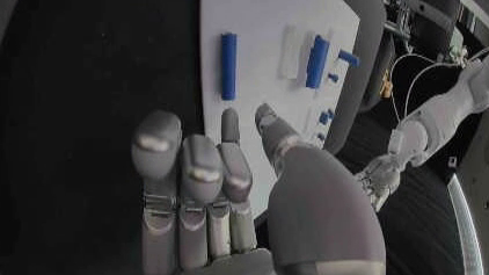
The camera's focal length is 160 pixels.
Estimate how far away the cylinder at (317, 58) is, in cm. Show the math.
Real size ≈ 5.9 cm
Edges: (311, 88), (322, 38)
Apparent size = √((322 - 311)² + (88 - 38)²) = 51 px
Depth = focal length × real size / apparent size = 160 × 5.9 / 51 = 18.5 cm
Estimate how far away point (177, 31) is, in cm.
9.9
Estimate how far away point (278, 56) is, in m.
0.173
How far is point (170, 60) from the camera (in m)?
0.107
